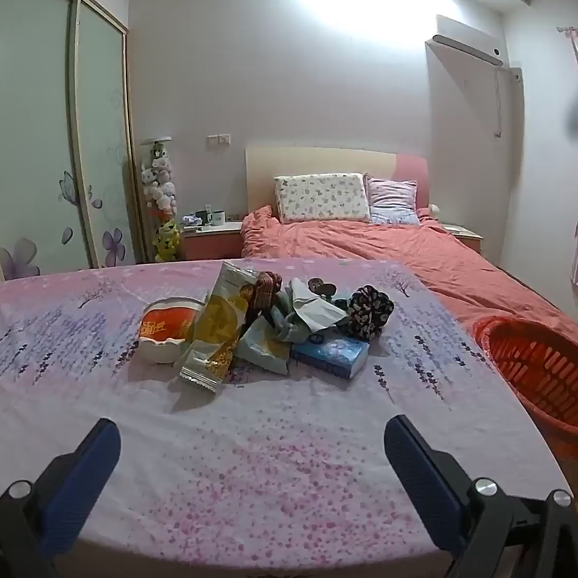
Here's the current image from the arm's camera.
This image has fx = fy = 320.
Length of the straight line joining the pink flowered cloth at (255, 489) and the orange-and-white bowl at (167, 330)?
(A) 0.107 m
(B) 0.222 m

B

How wide must the gripper open to fit around the blue tissue box at (331, 353)?
(A) 0.122 m
(B) 0.069 m
(C) 0.385 m
(D) 0.217 m

B

Can you tell how far the blue tissue box at (331, 353) is from the camera?
(A) 0.334 m
(B) 0.627 m

A

Measure the black flowered scrunchie at (370, 309) to the gold snack wrapper at (216, 332), straight line.
(A) 0.185 m
(B) 0.059 m
(C) 0.104 m

A

